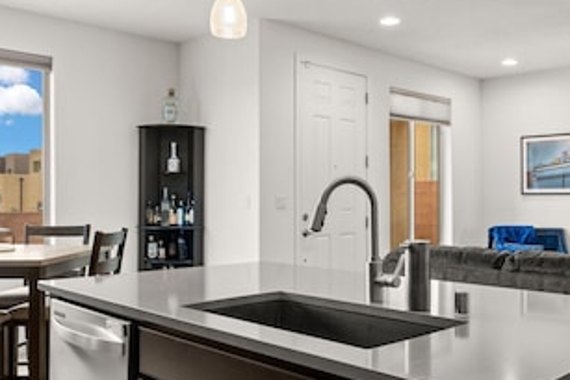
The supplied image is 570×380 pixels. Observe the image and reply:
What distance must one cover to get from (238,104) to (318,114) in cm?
72

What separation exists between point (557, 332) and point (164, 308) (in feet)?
3.27

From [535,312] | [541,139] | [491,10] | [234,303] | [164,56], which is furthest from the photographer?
[541,139]

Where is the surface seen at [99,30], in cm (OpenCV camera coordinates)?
(-153, -133, 536)

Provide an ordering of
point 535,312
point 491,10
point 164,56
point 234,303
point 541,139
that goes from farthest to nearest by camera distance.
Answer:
point 541,139, point 164,56, point 491,10, point 234,303, point 535,312

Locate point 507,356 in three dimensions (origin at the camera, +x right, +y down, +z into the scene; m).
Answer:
(0.43, 0.32, 1.17)

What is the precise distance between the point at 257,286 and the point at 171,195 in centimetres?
366

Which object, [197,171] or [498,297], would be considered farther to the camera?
[197,171]

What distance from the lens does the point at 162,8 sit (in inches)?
188

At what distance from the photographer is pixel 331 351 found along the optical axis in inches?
48.3

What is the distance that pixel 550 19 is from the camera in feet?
16.3

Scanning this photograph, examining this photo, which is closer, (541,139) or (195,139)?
(195,139)

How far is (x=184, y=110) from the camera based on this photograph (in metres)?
5.73

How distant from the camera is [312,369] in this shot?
1.30 m

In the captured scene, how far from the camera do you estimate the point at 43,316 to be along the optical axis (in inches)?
125

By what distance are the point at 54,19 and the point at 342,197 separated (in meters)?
2.76

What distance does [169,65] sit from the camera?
19.0ft

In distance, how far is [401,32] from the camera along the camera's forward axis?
542 centimetres

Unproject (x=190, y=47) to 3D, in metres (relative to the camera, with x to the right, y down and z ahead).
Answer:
(-0.84, -1.28, 5.73)

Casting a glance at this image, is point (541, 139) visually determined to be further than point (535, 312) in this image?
Yes

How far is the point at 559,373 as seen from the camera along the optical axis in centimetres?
106

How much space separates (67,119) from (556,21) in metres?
4.02

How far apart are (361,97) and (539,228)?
2690 millimetres
